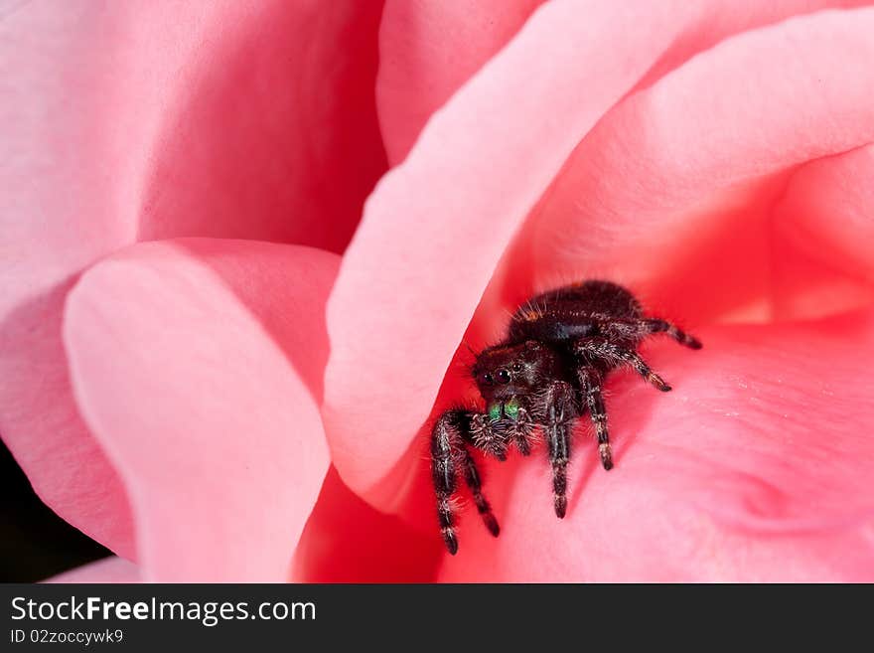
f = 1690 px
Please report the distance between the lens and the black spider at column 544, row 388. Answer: About 3.0 inches.
